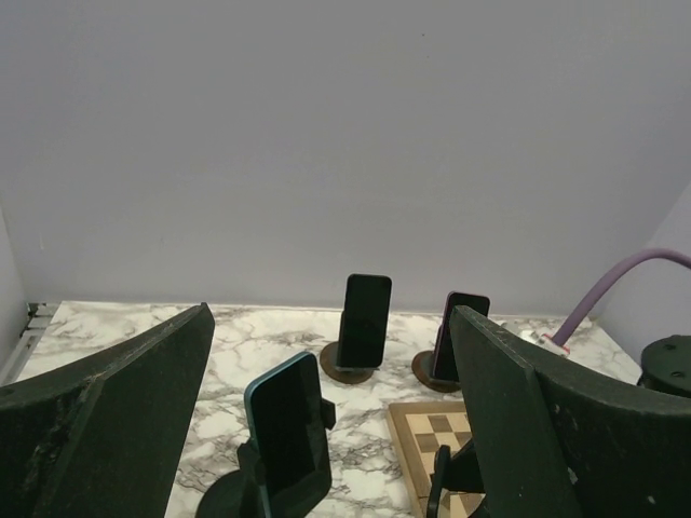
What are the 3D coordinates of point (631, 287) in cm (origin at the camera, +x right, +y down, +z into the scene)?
(63.9, 5.3, 94.7)

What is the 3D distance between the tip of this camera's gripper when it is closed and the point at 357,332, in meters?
0.508

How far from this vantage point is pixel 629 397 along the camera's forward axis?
0.230ft

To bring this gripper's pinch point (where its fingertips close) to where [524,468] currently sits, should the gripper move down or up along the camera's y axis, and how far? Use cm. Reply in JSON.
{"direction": "down", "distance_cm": 2.5}

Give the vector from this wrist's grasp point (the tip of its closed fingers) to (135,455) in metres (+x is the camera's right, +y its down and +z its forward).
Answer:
(-0.042, 0.025, -0.054)

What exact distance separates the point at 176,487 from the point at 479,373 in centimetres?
49.3

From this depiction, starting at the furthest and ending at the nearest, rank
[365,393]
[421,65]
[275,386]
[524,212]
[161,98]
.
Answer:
[524,212] → [365,393] → [421,65] → [161,98] → [275,386]

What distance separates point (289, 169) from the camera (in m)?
0.668

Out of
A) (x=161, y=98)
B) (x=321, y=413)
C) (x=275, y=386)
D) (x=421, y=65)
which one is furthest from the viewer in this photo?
(x=421, y=65)

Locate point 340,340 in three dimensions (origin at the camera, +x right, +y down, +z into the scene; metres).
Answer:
(-0.012, 0.117, 0.648)

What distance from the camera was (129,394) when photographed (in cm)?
9.2

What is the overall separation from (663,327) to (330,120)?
2.638 ft

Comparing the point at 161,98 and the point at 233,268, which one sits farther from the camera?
the point at 233,268

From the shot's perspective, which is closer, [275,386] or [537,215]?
[275,386]

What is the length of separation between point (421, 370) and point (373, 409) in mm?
123

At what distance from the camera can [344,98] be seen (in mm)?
624

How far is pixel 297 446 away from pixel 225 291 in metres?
0.475

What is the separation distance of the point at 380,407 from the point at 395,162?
0.391 m

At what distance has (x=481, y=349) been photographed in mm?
118

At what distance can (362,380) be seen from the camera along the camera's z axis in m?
0.684

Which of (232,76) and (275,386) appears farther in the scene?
(232,76)

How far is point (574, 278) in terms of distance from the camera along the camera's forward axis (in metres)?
0.930

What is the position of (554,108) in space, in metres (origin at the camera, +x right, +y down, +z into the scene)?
(0.342, -0.258, 0.695)

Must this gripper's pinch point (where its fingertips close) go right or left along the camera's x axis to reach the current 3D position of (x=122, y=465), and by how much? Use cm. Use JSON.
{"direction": "left", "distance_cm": 4.2}

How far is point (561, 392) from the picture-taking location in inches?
2.97

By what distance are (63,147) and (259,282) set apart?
1.183 ft

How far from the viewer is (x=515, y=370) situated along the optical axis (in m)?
0.094
